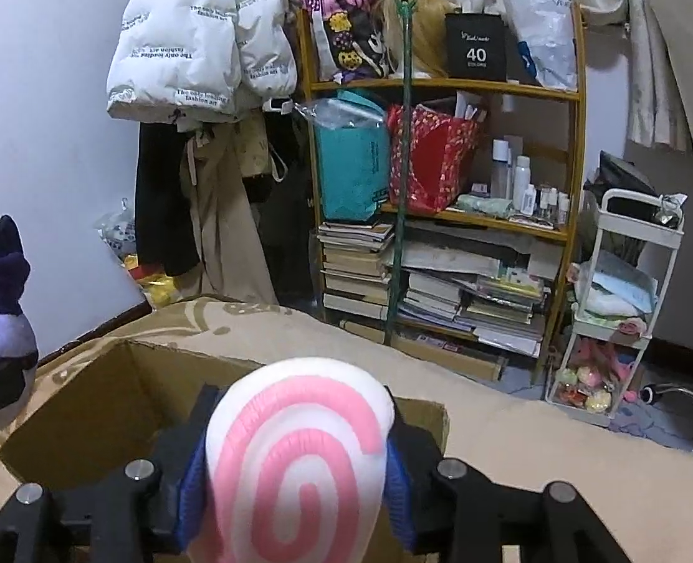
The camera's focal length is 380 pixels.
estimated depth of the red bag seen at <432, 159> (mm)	872
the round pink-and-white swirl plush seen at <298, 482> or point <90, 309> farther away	point <90, 309>
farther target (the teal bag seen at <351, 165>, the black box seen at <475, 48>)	teal bag
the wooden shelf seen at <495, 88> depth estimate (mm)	745
